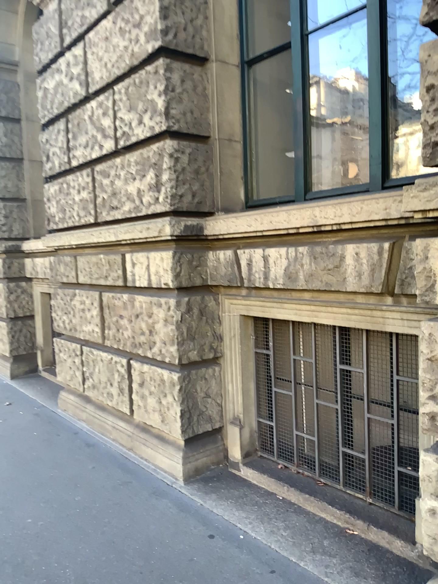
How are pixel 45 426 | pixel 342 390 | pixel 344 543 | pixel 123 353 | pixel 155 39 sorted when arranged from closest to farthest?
pixel 344 543, pixel 342 390, pixel 155 39, pixel 123 353, pixel 45 426

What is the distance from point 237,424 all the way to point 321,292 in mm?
1292

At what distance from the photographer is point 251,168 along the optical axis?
3768 millimetres

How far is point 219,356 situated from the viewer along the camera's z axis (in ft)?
11.1

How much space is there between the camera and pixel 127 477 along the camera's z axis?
3.40m

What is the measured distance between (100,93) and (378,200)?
2623mm

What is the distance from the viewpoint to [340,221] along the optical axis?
7.62ft

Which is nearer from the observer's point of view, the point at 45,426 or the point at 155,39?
the point at 155,39

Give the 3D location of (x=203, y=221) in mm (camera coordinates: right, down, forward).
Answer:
(-100, -430, 3238)

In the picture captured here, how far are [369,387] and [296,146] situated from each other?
1.52 m

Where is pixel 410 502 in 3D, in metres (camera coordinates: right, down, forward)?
(1.00, 1.13, 2.52)

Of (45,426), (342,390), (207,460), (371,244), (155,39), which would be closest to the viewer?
(371,244)

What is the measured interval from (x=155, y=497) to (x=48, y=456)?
1.18 metres

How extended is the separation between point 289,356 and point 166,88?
6.27 ft

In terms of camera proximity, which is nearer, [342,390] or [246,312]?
[342,390]

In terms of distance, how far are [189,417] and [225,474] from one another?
0.45m

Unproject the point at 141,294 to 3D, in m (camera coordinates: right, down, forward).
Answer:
(-0.56, 0.06, 3.51)

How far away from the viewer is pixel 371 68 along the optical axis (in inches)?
102

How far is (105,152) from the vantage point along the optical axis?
373 centimetres

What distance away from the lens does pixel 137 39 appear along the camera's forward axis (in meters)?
3.32

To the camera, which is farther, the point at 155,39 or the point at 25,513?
the point at 155,39

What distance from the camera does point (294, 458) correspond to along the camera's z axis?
312 cm

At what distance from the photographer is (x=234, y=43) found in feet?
11.0
